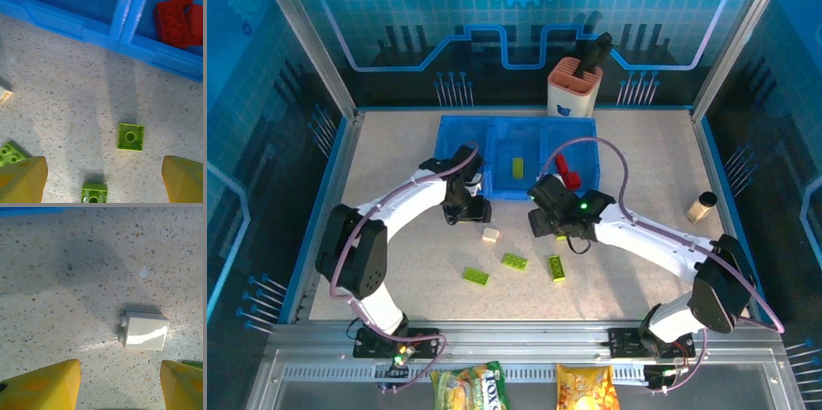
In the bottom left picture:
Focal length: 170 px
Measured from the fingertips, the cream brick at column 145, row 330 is 61 millimeters away.
